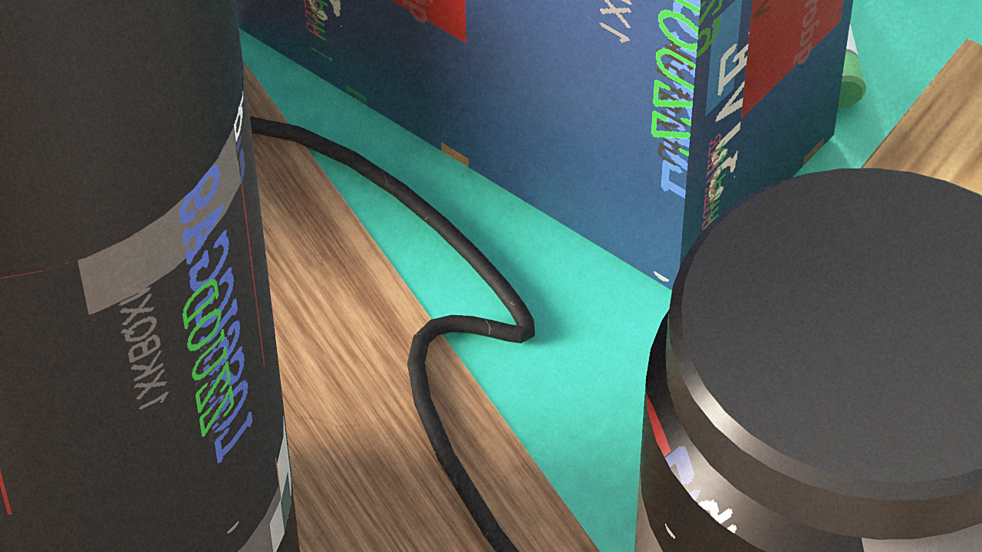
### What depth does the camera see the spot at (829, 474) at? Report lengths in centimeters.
~39.7 centimetres

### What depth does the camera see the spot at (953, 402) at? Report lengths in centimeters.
~40.6 centimetres

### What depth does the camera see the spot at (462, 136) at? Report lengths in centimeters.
~57.5 centimetres

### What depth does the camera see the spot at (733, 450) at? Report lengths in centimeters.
~40.5 centimetres

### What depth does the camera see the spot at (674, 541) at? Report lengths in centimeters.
~43.4 centimetres

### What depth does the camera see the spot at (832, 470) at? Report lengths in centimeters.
~39.8 centimetres

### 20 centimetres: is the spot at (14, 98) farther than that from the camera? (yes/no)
Yes

